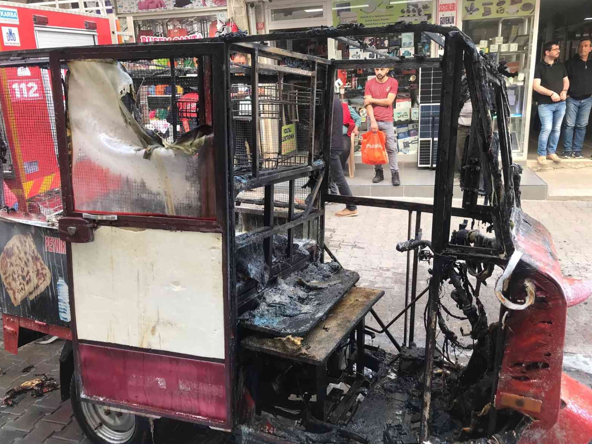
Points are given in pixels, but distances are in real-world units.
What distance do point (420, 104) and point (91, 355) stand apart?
896cm

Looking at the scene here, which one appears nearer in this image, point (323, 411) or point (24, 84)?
point (323, 411)

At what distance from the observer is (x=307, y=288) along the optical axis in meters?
3.42

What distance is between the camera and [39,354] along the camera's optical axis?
15.1ft

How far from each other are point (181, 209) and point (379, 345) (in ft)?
8.41

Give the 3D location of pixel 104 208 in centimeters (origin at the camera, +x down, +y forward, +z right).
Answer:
(-7, 270, -103)

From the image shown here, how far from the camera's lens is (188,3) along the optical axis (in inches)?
407

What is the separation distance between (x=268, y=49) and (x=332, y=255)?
1.86 meters

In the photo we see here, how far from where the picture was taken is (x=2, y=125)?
10.3ft

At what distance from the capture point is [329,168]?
12.7 feet

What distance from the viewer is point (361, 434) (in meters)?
2.81

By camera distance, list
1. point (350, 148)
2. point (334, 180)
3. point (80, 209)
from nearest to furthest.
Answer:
point (80, 209) < point (334, 180) < point (350, 148)

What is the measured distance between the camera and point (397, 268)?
6.27 metres

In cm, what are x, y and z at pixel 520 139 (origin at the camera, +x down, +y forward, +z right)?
(-175, 1060, 473)

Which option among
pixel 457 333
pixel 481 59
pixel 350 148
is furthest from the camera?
pixel 350 148

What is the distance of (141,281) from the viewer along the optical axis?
2.71 meters

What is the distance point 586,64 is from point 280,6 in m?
6.35

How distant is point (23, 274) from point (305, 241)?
78.8 inches

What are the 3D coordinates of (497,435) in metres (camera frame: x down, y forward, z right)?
(1.03, 2.44, 0.98)

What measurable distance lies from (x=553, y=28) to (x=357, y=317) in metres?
13.9

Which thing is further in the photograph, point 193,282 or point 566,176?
point 566,176

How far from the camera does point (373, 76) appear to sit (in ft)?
32.3
